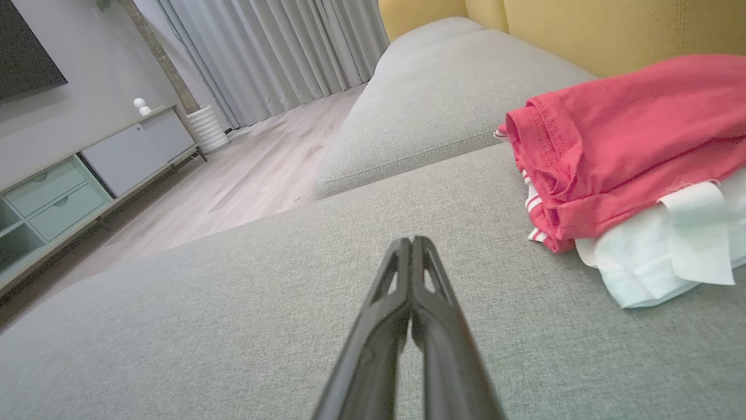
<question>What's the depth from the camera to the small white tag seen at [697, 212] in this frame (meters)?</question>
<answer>0.171 meters</answer>
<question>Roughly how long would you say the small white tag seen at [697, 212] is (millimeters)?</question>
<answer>48 millimeters</answer>
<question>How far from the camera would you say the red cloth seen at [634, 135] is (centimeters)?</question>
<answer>21.2 centimeters</answer>
